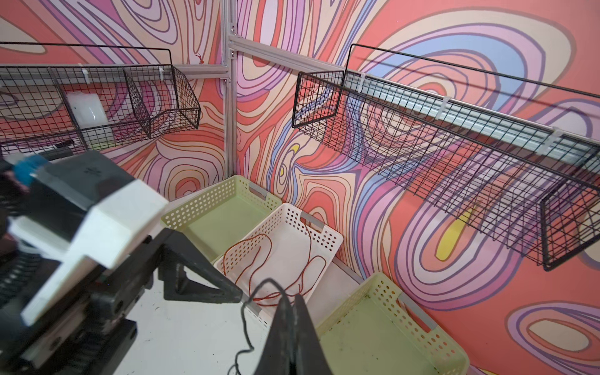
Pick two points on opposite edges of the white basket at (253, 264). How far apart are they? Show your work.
True size ≈ 23.0 cm
Opposite edges: (246, 235), (319, 280)
Size in pixels = √((319 - 246)² + (280 - 235)²) = 86 px
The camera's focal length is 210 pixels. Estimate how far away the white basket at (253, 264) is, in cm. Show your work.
Distance = focal length × true size / size in pixels = 210 × 23.0 / 86 = 56.2 cm
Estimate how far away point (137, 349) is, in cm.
40.4
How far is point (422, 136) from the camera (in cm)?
41.6
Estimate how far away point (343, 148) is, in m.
0.547
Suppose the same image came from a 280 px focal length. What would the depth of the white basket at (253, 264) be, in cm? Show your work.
Distance = focal length × true size / size in pixels = 280 × 23.0 / 86 = 74.9 cm
